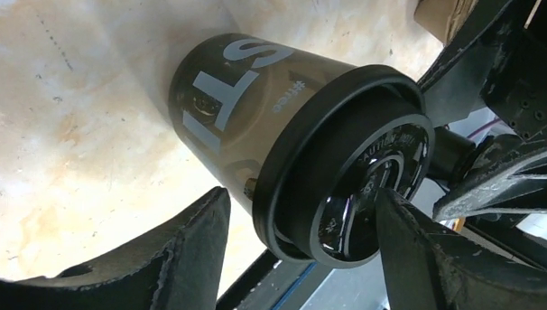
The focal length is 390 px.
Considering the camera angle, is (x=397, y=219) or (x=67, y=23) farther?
(x=67, y=23)

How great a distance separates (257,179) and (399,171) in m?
0.060

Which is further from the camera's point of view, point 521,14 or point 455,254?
point 521,14

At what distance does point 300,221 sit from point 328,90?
4.7 centimetres

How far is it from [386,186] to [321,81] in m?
0.051

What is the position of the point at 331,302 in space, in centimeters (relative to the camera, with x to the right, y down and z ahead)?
(8.0, 20.1, 53.2)

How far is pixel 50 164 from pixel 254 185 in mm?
96

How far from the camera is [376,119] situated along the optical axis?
5.26 inches

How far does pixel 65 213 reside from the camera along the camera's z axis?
0.630 ft

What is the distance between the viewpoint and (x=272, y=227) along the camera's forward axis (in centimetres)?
14.1

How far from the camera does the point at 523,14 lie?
0.176 metres

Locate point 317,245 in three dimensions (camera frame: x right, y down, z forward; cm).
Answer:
(1.6, 3.3, 14.1)

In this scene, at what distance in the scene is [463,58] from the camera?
7.19 inches

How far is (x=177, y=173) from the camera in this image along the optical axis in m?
0.230

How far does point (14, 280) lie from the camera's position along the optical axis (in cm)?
19.0

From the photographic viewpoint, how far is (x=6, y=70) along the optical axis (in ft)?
0.480

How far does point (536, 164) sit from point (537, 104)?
55 mm

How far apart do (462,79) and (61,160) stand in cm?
19.6

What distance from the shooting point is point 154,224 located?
237 millimetres

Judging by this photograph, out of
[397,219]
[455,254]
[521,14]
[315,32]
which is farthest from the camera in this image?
[315,32]

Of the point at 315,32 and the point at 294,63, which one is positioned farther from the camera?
the point at 315,32

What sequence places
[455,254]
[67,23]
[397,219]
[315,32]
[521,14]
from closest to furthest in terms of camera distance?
1. [455,254]
2. [397,219]
3. [67,23]
4. [521,14]
5. [315,32]

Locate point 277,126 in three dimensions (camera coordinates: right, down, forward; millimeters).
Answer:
(2, -10, 143)
